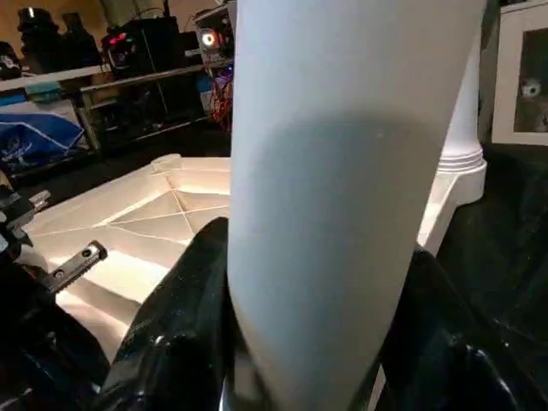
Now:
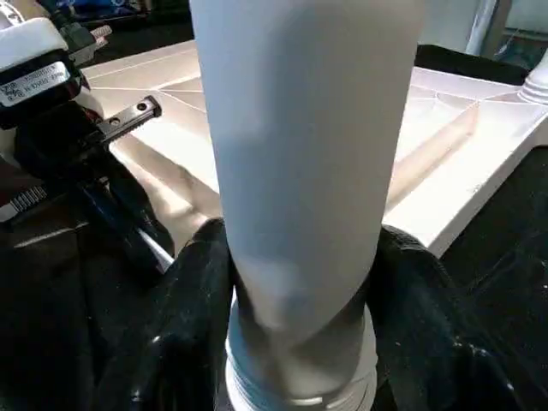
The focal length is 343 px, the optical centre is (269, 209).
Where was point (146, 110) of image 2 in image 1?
[92, 256]
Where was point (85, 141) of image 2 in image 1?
[27, 302]
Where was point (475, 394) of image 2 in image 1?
on the gripper
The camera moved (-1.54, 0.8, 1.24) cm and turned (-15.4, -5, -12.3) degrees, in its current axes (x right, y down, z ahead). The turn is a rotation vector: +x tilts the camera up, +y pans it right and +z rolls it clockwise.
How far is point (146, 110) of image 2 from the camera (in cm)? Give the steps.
In image 1: (92, 256)
Lens distortion: small
With the camera's turn undone = (92, 256) rotated by (15.4, 5, 12.3) degrees = (130, 129)
Disparity in y = 129 − 110 = 19 px
Pixels from centre = 129 − 209 = -80 px
Depth = (focal length × move down − pixels from centre × move ahead) ÷ disparity = (343 × 0.8 − (-80) × 1.24) ÷ 19 = (274.4 − (-99.2)) ÷ 19 = 373.6 ÷ 19 = 19.7 cm
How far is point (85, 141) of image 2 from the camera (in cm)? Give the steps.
In image 1: (27, 302)
Lens distortion: small
With the camera's turn undone = (27, 302) rotated by (15.4, 5, 12.3) degrees = (69, 159)
Disparity in y = 159 − 141 = 18 px
Pixels from centre = 159 − 209 = -50 px
Depth = (focal length × move down − pixels from centre × move ahead) ÷ disparity = (343 × 0.8 − (-50) × 1.24) ÷ 18 = (274.4 − (-62)) ÷ 18 = 336.4 ÷ 18 = 18.7 cm
